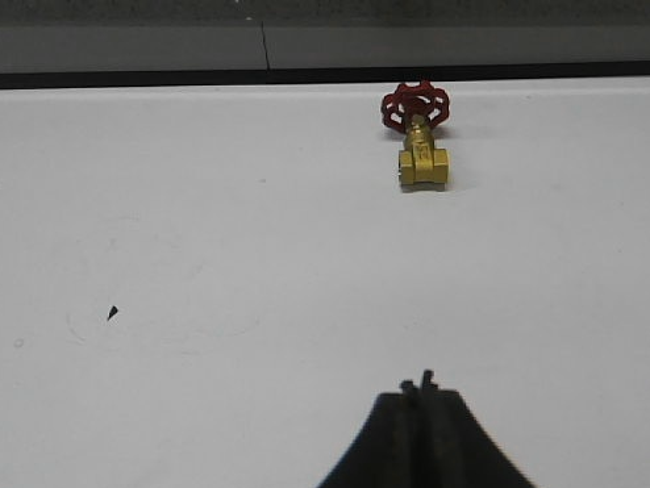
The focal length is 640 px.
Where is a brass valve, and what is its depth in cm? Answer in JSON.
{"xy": [415, 111], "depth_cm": 48.1}
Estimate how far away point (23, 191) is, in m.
0.455
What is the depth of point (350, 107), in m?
0.528
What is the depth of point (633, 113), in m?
0.534
